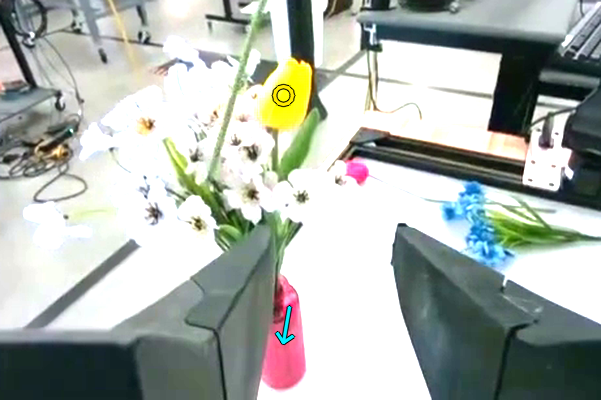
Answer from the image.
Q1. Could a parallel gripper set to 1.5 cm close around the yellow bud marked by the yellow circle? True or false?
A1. false

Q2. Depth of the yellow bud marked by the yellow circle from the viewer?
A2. 26.4 cm

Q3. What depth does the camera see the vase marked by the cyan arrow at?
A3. 40.4 cm

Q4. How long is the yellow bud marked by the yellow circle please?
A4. 4.6 cm

